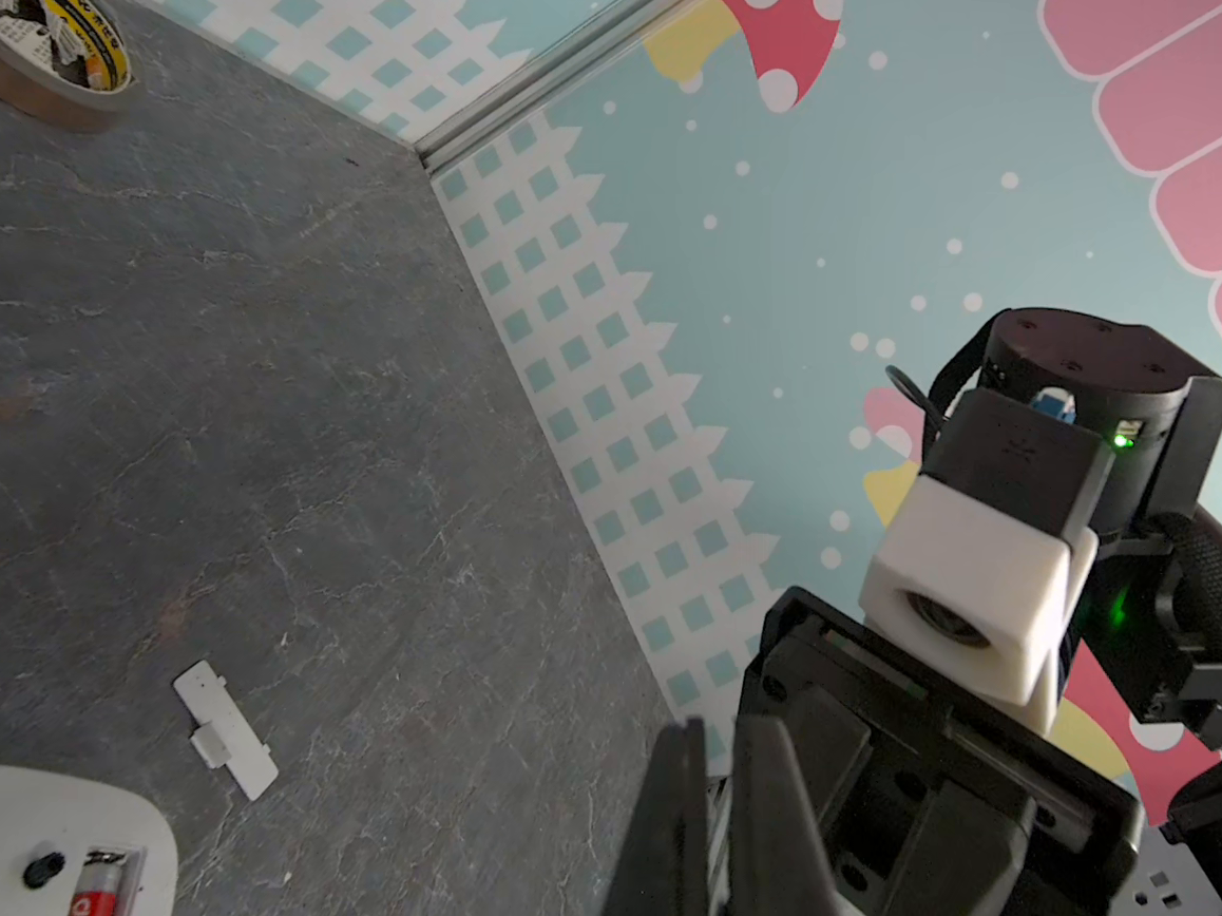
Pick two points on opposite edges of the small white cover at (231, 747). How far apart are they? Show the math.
Real span ≈ 5.8 cm
Opposite edges: (183, 672), (261, 795)
Span in pixels = √((261 - 183)² + (795 - 672)²) = 146 px
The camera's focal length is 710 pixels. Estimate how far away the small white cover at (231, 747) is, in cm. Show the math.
Distance from the camera = focal length × real span / span in pixels = 710 × 5.8 / 146 = 28.2 cm
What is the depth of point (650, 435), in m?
0.789
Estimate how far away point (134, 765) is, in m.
0.262
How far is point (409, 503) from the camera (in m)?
0.479
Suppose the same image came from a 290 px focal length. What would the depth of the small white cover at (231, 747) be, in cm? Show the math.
Distance from the camera = focal length × real span / span in pixels = 290 × 5.8 / 146 = 11.5 cm
